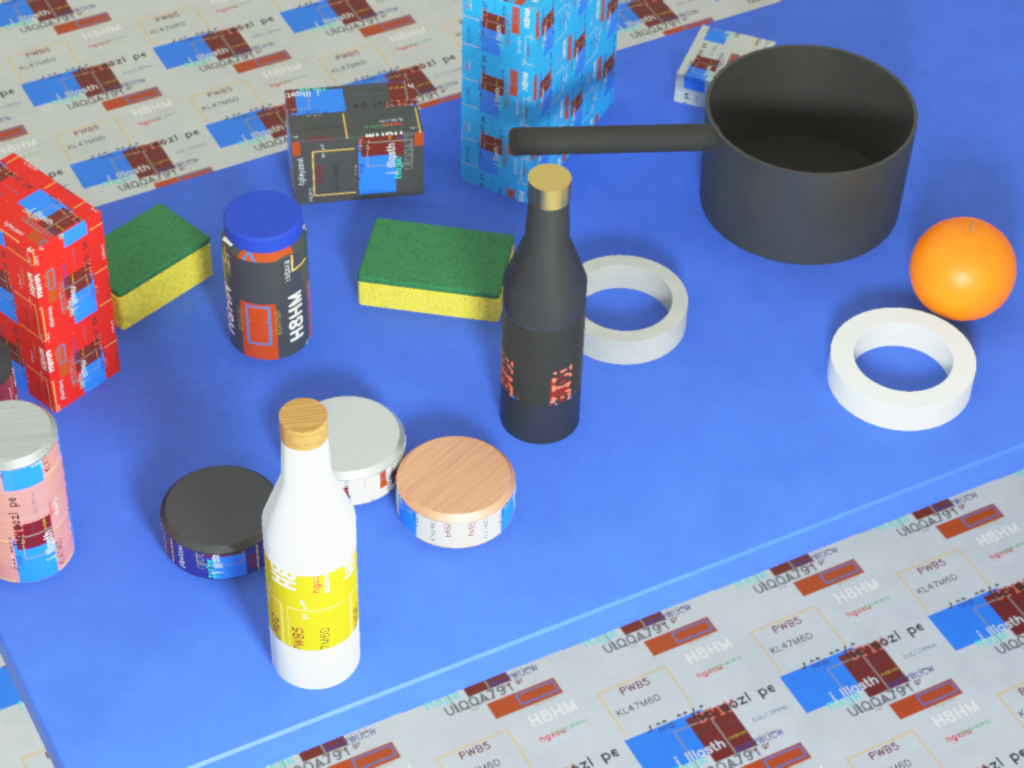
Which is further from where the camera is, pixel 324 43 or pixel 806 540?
pixel 324 43

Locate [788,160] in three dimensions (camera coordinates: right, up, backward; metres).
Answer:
(0.232, 0.187, -2.060)

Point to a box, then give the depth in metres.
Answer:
(354, 142), 1.974 metres

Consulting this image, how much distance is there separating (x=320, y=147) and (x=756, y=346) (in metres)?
0.385

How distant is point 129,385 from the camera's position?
1.856m

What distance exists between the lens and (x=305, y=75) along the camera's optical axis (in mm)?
3130

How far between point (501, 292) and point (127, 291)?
0.287 metres

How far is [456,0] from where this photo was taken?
10.674 ft

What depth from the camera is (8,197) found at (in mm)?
1764

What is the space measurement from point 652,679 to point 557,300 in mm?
805

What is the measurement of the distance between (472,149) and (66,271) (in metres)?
0.395

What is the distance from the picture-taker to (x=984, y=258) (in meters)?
1.877

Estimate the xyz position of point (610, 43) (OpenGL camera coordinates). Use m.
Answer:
(0.083, 0.285, -2.059)

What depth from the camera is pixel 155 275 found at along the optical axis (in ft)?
6.205

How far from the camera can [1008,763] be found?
237.5 cm

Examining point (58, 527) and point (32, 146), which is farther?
point (32, 146)

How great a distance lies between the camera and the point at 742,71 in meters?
2.019

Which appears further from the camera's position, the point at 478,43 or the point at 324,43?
the point at 324,43
